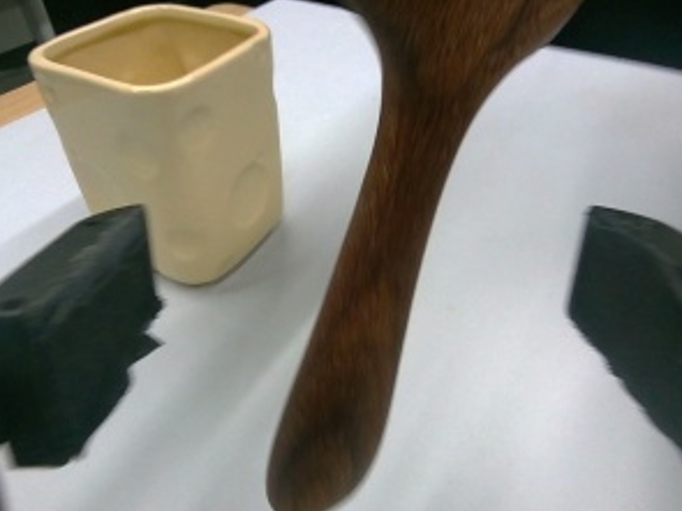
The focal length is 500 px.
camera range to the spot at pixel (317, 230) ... 0.289 m.
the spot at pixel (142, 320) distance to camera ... 0.087 m.
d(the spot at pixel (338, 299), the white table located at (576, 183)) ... 0.280 m.
